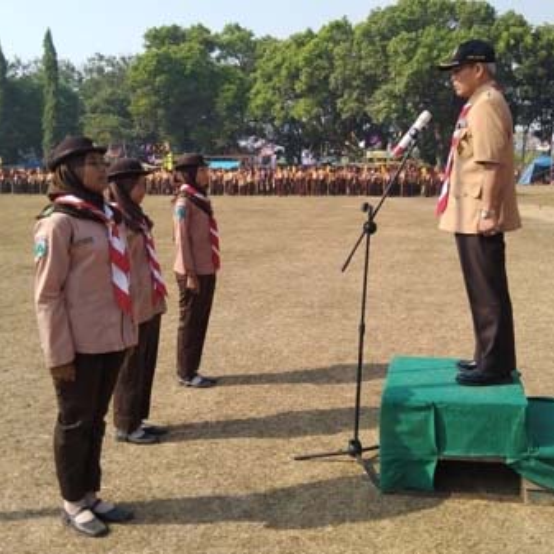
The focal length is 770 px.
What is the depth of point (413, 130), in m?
4.723
